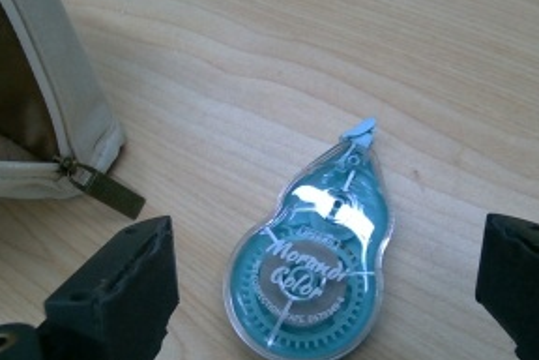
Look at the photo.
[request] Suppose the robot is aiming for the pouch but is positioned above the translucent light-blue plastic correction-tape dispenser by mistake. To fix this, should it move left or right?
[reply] left
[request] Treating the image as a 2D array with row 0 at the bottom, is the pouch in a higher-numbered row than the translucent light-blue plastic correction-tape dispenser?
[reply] yes
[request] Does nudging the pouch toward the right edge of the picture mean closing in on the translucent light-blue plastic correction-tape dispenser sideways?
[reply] yes
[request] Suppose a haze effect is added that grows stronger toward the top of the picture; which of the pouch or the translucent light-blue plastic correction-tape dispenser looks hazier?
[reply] the pouch
